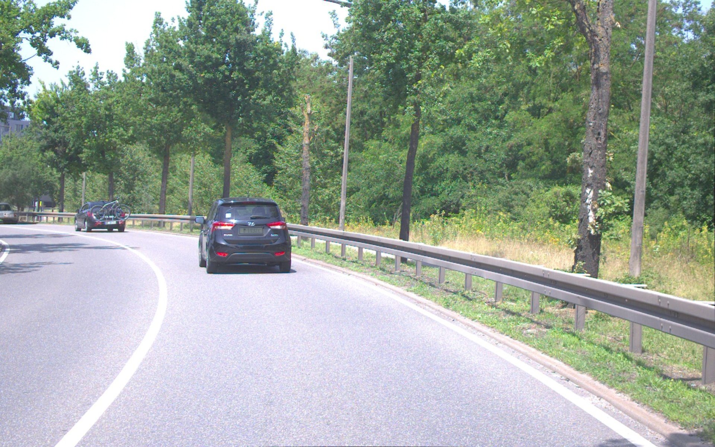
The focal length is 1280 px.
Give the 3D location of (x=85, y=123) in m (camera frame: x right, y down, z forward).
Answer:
(-15.83, -5.57, 74.94)

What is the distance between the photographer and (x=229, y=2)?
171ft

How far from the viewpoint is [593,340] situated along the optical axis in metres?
13.5

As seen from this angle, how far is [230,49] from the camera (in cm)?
4955

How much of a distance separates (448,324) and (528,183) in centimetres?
3697

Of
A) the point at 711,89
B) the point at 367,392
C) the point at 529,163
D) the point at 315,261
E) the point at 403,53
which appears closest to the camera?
the point at 367,392

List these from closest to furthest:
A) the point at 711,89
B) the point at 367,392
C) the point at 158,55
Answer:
the point at 367,392 < the point at 711,89 < the point at 158,55

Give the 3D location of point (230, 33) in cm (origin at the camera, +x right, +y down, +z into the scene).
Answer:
(-499, -738, 5111)

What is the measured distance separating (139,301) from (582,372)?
10253 mm

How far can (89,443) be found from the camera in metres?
8.33

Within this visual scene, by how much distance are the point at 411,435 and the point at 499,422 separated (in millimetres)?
806

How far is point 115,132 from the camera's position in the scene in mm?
76119

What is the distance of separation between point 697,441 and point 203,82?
4370 cm

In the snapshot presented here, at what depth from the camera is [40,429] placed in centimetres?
882

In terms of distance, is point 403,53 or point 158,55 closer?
point 403,53

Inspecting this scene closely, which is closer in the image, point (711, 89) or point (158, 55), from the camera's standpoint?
point (711, 89)

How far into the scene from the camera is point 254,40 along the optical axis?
49373mm

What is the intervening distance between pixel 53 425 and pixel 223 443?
1.43 m

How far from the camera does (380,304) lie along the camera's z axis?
19212mm

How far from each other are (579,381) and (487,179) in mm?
47328

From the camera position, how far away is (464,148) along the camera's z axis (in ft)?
192

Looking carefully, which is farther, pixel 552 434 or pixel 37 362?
pixel 37 362

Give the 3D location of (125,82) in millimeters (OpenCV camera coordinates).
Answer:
(-11166, -6588, 62042)
